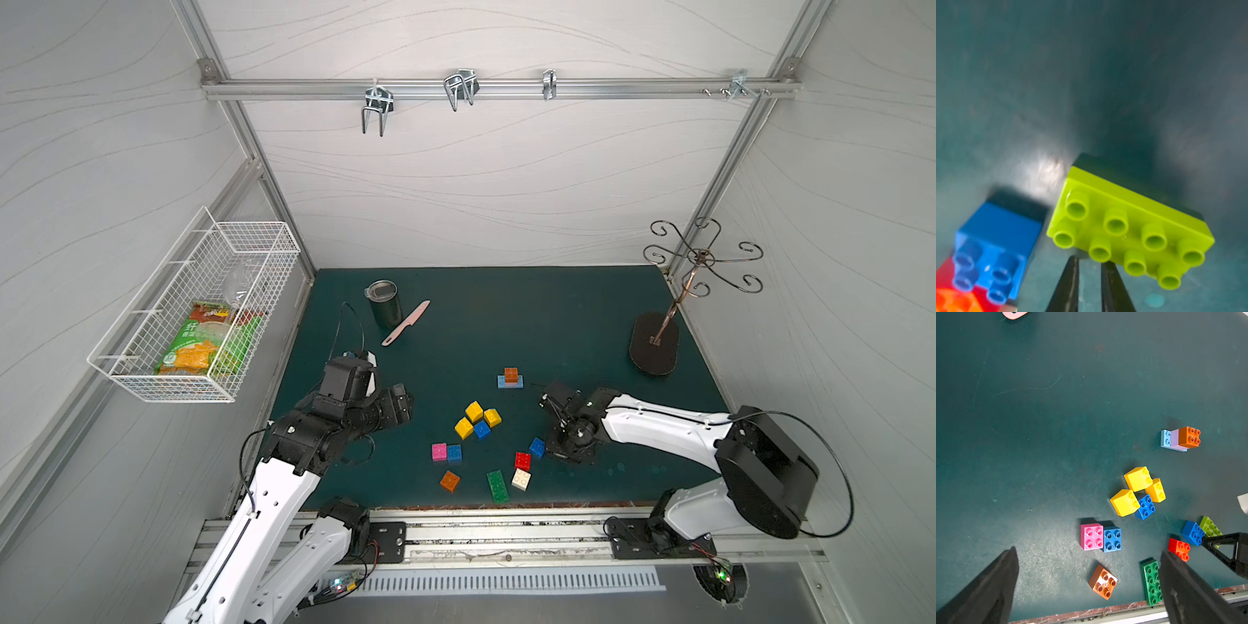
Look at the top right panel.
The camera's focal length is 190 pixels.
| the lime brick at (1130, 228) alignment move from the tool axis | Right: 1.8 cm, up: 3.4 cm |
